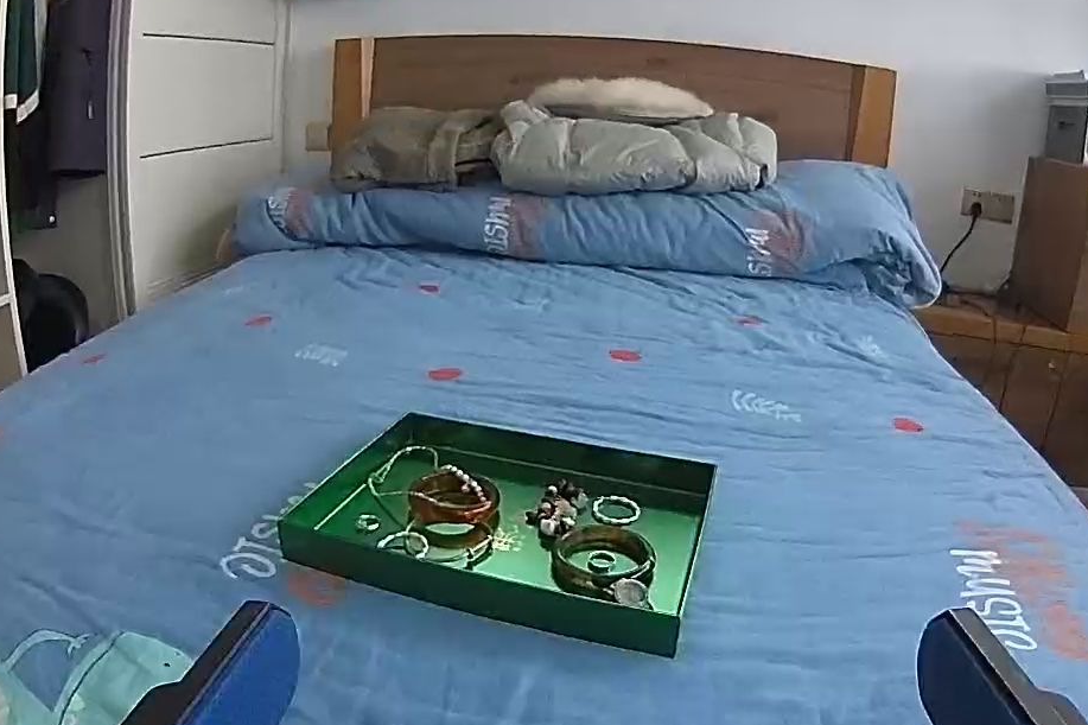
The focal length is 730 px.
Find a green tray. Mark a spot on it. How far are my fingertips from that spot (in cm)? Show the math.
Where the fingertips would meet: at (616, 596), depth ≈ 12.9 cm
Green tray: at (509, 583), depth ≈ 45.3 cm
Forward = object depth - fingertip depth = 45.3 - 12.9 = 32.4 cm
Right of the fingertips ≈ -6.5 cm
Down from the fingertips ≈ 8.3 cm
Distance = √(forward² + right² + down²) = √(32.4² + (-6.5)² + 8.3²) = 34.1 cm
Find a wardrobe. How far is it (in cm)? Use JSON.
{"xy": [179, 80], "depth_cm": 145.6}
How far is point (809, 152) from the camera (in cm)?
180.7
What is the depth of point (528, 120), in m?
1.48
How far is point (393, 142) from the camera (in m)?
1.48
